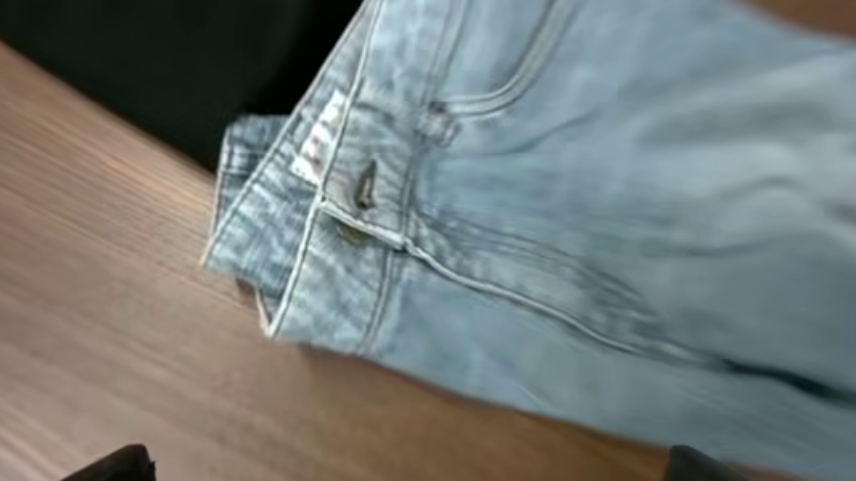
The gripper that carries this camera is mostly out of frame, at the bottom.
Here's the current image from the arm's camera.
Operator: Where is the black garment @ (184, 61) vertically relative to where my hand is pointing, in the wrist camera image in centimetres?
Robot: up by 6 centimeters
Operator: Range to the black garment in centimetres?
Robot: 24 centimeters
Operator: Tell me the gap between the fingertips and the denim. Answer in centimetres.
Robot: 19 centimeters
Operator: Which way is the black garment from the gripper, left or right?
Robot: left
